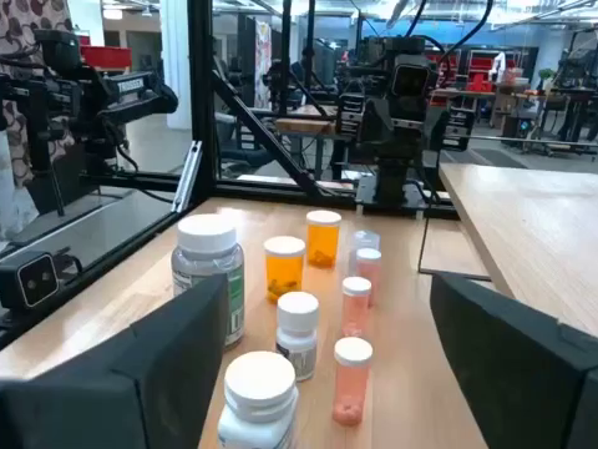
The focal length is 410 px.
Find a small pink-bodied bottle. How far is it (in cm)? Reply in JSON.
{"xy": [353, 348], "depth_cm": 27.5}
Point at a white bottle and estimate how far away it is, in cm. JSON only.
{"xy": [261, 393], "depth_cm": 20.5}
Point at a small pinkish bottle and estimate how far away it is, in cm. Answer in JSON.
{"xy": [369, 256], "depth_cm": 42.4}
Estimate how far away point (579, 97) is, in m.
4.049
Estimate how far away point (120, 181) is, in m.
0.831
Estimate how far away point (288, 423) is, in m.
0.218
